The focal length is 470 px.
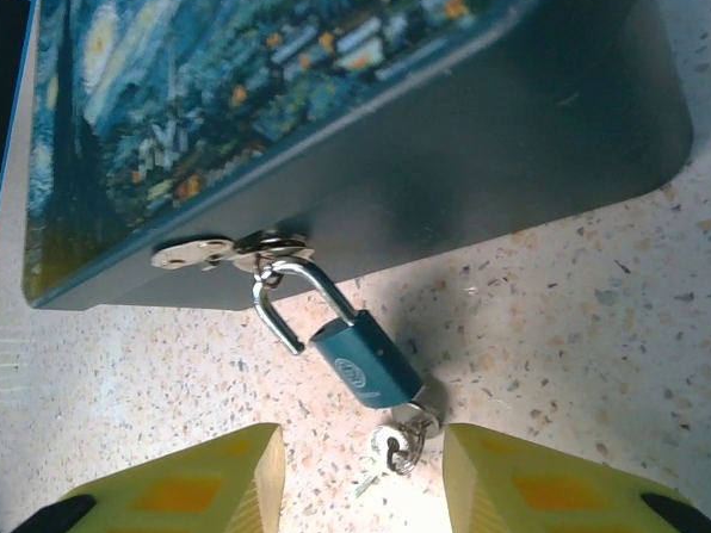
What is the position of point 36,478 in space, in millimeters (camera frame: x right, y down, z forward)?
(-237, 158, 341)

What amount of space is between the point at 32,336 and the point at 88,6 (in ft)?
1.159

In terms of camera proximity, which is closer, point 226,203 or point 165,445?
point 226,203

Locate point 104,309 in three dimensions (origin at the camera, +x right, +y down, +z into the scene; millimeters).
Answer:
(-158, 27, 292)

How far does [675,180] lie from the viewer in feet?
0.316

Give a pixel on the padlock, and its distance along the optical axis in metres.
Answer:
[363,361], 0.117 metres

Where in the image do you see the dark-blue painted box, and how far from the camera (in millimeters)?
(331,125), 58 millimeters

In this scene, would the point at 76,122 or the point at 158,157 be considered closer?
the point at 158,157

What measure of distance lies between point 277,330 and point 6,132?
26.15 inches

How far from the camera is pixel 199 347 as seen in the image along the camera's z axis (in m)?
0.212

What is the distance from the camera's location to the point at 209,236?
0.091 m

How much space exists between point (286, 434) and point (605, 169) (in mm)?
133

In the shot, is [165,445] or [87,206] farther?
[165,445]

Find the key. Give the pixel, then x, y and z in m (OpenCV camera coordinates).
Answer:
(431, 426), at (0.021, 0.044, 0.126)

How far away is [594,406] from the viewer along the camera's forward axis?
0.332 ft

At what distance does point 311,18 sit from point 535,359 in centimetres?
8.9

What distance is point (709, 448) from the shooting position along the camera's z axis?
0.087m

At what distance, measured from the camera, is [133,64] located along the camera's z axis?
0.337 ft

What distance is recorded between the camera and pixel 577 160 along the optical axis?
0.077 meters

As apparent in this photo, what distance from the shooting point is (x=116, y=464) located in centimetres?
25.5
